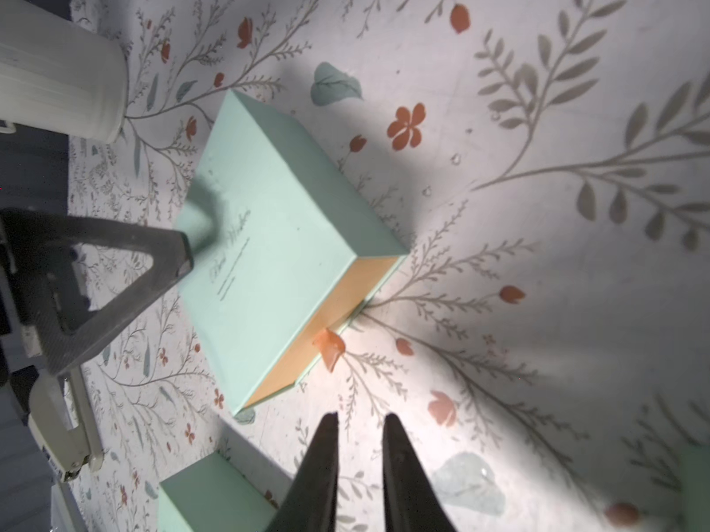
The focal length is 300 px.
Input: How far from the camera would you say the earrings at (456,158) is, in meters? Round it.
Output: It's 0.10 m away.
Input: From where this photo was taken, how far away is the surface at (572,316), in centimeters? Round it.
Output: Somewhere near 9 cm.
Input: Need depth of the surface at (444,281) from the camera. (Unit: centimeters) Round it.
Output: That's 11 cm.
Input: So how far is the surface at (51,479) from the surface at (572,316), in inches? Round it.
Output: My estimate is 32 in.
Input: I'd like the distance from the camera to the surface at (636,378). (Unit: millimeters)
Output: That's 79 mm.
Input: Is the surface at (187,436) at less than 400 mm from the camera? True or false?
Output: true
